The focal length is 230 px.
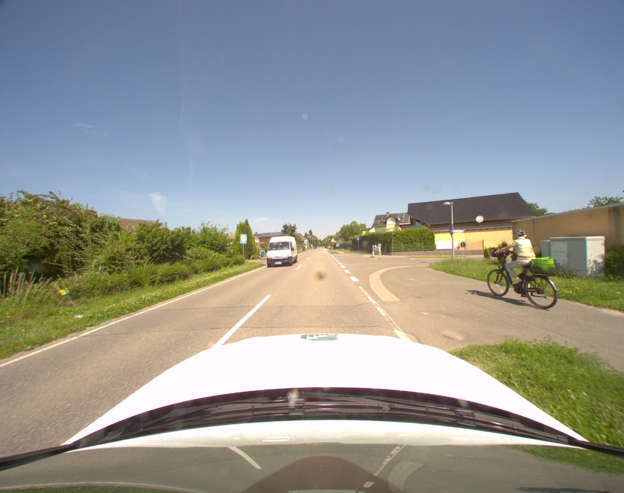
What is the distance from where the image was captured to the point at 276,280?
10.4 metres

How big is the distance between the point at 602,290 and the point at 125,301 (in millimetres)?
12607

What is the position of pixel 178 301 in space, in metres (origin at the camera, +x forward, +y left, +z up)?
(7.14, 4.20, -1.70)

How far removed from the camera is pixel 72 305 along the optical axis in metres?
6.13

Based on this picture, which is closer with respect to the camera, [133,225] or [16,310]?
[16,310]

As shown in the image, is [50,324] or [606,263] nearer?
[50,324]

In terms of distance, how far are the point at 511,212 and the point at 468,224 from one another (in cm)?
506

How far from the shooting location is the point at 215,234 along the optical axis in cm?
1845

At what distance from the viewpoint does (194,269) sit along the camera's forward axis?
13141 mm

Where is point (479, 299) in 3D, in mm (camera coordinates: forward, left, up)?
(6001, -4187, -1374)

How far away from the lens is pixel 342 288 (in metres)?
8.12

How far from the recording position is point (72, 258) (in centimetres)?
886

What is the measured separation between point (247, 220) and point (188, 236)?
22325mm

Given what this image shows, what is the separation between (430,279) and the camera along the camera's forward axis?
31.4 ft

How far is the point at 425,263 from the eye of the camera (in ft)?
62.4

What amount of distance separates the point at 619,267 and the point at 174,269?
56.0 feet

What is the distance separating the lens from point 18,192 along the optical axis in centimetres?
1014

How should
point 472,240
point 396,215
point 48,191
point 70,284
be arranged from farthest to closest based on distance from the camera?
point 396,215, point 472,240, point 48,191, point 70,284

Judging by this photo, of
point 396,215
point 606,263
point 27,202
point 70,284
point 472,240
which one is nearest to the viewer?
point 70,284

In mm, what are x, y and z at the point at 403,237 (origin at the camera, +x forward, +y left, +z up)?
(30726, -11418, 1015)

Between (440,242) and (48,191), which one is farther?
(440,242)

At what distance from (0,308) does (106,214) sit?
635 cm

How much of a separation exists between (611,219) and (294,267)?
14667 millimetres
